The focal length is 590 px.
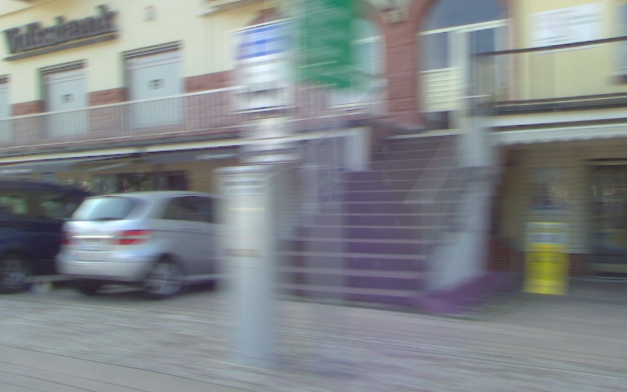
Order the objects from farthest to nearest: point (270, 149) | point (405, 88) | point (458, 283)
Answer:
point (405, 88), point (458, 283), point (270, 149)

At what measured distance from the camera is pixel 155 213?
865 cm

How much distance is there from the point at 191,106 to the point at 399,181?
8450 millimetres

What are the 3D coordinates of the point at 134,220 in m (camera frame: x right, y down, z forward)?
(-2.50, 0.33, 8.36)

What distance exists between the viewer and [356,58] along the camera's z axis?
5062 mm

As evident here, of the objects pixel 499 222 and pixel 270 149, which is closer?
pixel 270 149

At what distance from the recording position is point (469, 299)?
795 centimetres

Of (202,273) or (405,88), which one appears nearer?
(202,273)

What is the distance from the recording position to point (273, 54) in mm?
5194

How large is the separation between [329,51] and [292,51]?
511mm

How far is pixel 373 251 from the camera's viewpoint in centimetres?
827

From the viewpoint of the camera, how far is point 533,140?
30.4 feet

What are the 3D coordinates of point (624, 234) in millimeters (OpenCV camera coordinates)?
(6169, 732, 11407)

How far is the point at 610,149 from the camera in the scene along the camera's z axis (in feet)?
35.4

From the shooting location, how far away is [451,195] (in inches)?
345

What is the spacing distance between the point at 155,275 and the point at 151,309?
32.1 inches

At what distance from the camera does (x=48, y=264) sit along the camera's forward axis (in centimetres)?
1003

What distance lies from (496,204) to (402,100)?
3.01 metres

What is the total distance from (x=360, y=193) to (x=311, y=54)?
17.7 ft

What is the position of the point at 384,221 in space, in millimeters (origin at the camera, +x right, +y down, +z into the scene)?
(1091, 377, 8868)

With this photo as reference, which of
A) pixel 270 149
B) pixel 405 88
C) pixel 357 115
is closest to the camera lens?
pixel 270 149

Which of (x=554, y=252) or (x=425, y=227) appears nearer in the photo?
(x=425, y=227)

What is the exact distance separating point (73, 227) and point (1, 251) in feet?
4.56
